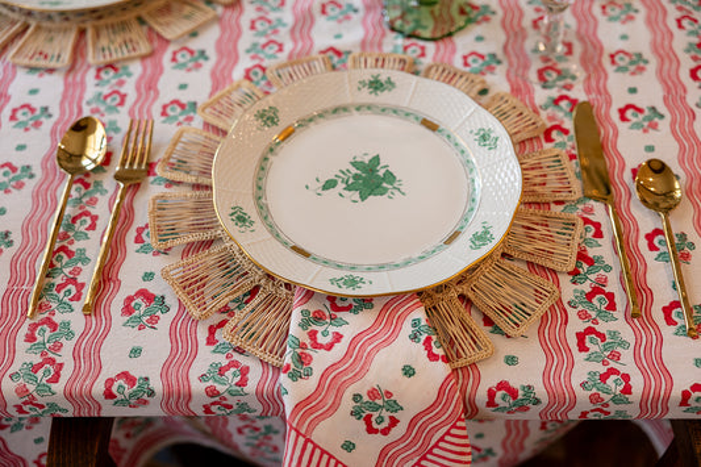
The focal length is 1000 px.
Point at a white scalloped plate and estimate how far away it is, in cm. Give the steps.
Location: (367, 183)
Edge pixels: (215, 183), (520, 183)
Size in pixels = 520 − 215 = 305 px
Real size ≈ 25.9 cm
Depth = focal length × real size ÷ size in pixels = 1000 × 25.9 ÷ 305 = 84.9 cm
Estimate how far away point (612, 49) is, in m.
0.991
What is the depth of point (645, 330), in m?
0.786
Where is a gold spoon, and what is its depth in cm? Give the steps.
Location: (71, 162)
Edge pixels: (29, 317), (92, 117)
Size in pixels = √((92 − 29)² + (317 − 117)²) = 210 px
Real size ≈ 18.8 cm
Depth = focal length × real size ÷ size in pixels = 1000 × 18.8 ÷ 210 = 89.5 cm
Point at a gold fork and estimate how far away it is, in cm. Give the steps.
Location: (125, 179)
Edge pixels: (84, 313), (145, 120)
Size in pixels = √((145 − 84)² + (313 − 120)²) = 202 px
Real size ≈ 18.1 cm
Depth = focal length × real size ÷ size in pixels = 1000 × 18.1 ÷ 202 = 89.6 cm
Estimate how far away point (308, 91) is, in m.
0.910
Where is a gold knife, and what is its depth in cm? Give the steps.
Location: (600, 188)
Edge pixels: (579, 104), (637, 317)
Size in pixels = √((637 − 579)² + (317 − 104)²) = 221 px
Real size ≈ 19.5 cm
Depth = focal length × real size ÷ size in pixels = 1000 × 19.5 ÷ 221 = 88.2 cm
